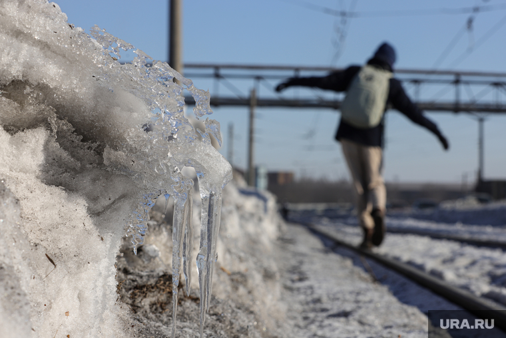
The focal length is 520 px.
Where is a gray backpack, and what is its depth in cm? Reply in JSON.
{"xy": [366, 98], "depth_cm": 417.6}
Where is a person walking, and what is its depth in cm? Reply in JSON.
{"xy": [367, 130], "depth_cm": 426.1}
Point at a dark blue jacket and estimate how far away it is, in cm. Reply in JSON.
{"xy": [392, 100], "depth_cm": 436.3}
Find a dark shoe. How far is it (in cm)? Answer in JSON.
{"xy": [378, 227], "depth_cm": 421.5}
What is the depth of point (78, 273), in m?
1.884
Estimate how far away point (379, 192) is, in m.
4.253
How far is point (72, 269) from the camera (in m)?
1.873
